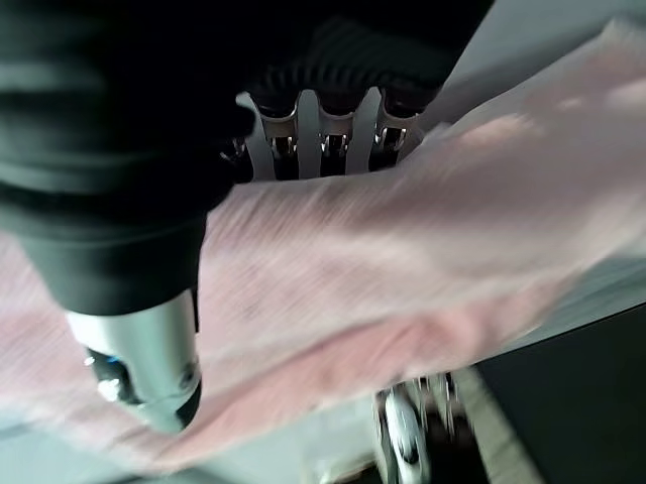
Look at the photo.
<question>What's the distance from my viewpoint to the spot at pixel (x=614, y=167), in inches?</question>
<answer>Close to 7.5 in.</answer>
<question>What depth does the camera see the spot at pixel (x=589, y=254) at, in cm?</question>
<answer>Around 24.1 cm.</answer>
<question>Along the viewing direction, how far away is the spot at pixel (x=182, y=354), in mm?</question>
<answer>Around 77 mm.</answer>
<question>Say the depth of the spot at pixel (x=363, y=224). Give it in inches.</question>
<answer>It's 6.4 in away.</answer>
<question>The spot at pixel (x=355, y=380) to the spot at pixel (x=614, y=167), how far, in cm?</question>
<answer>~21.2 cm</answer>
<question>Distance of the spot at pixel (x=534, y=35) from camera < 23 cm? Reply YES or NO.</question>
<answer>YES</answer>
